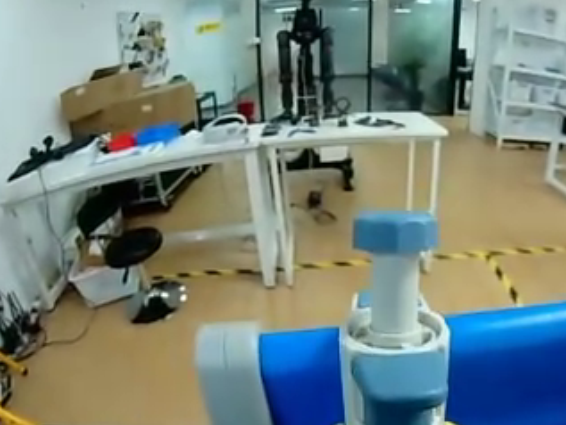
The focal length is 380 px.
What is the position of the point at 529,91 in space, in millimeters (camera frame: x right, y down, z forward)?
(2613, -1512, 3487)

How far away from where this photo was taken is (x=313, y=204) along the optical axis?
2731mm

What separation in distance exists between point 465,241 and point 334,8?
4.314m

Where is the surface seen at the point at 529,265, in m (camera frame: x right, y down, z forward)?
(1.336, 0.255, 1.747)

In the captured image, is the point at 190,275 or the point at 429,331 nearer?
the point at 429,331

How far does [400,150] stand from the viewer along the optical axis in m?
3.759

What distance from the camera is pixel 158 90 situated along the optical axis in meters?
3.023

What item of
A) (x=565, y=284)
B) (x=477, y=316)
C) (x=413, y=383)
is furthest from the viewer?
(x=565, y=284)

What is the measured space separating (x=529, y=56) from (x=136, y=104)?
13.314 ft

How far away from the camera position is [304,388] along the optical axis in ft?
0.370

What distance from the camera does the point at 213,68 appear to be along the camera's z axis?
5.398 metres

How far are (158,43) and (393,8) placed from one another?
3218mm

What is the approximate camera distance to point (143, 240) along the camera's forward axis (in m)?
1.809

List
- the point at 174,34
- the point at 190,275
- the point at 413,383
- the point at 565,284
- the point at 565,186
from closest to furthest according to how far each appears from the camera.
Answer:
1. the point at 413,383
2. the point at 565,284
3. the point at 190,275
4. the point at 565,186
5. the point at 174,34

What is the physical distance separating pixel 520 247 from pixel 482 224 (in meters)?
0.334

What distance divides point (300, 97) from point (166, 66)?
2636 millimetres

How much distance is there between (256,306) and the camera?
179.5 cm

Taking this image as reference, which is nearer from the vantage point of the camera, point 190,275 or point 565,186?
point 190,275

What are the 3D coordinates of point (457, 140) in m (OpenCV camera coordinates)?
(1.969, -0.910, 4.050)

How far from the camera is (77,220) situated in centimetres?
165.1

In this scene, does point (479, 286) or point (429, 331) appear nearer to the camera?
point (429, 331)

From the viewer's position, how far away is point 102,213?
1.769 metres

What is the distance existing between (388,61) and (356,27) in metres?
0.711
